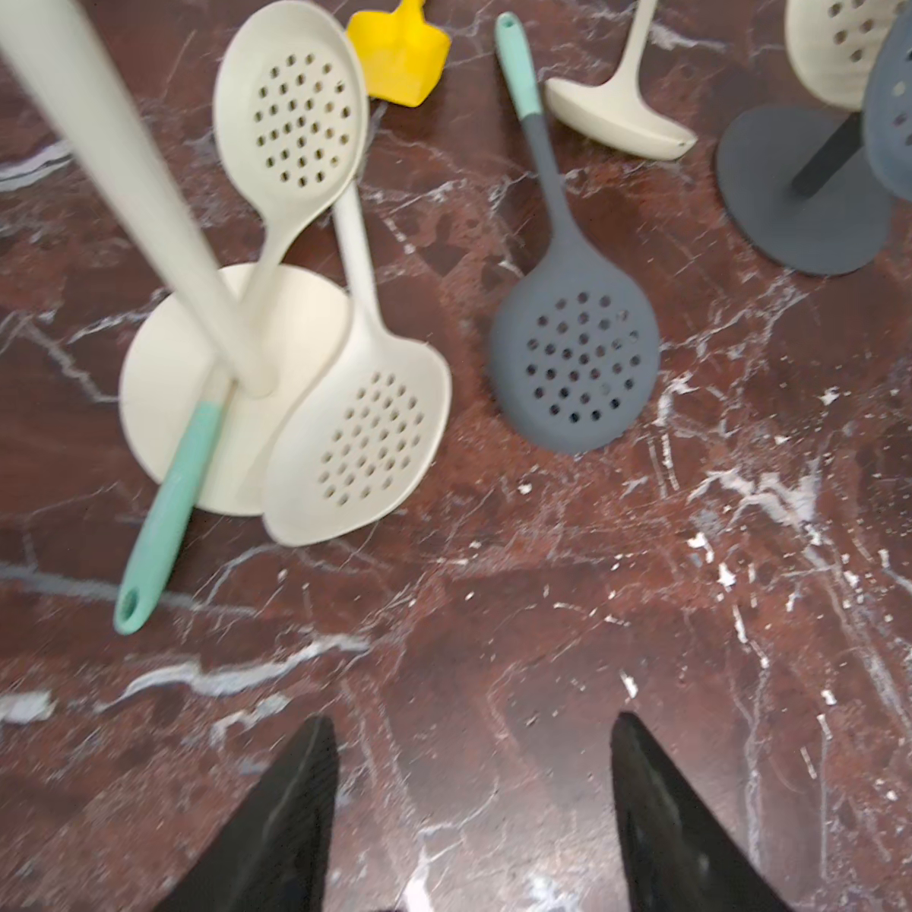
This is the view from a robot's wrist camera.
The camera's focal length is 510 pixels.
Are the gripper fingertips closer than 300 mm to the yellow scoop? No.
